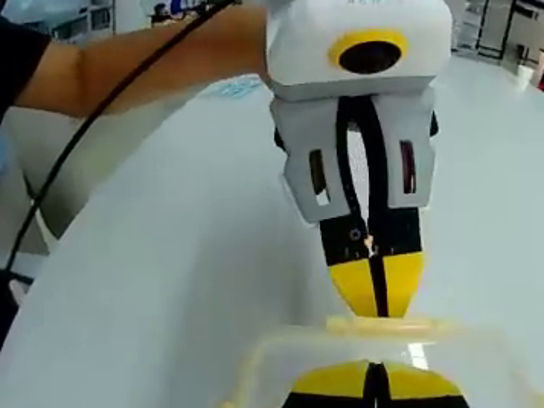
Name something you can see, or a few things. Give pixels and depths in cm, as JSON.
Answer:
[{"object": "box", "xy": [296, 340], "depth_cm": 22.1}]

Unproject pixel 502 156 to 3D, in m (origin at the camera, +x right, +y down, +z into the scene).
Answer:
(0.376, -0.089, 0.434)

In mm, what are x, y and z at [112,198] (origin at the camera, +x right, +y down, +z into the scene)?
(-222, -10, 400)

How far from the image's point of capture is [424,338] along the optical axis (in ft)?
0.67

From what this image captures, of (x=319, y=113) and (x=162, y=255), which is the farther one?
(x=162, y=255)

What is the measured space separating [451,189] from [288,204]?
0.21 meters

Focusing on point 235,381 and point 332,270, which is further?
point 235,381

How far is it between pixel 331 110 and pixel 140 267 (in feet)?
0.79

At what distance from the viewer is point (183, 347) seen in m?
0.22

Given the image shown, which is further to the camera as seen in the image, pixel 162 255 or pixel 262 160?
pixel 262 160

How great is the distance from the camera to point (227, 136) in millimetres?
520

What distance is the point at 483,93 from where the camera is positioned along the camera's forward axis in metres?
0.77

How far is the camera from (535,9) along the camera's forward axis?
3.62 m

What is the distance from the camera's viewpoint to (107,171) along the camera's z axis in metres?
0.47

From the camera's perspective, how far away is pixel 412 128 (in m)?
0.14

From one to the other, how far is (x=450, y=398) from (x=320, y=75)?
0.12 m

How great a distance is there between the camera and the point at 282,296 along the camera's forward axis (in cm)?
25.5

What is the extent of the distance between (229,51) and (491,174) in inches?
15.72
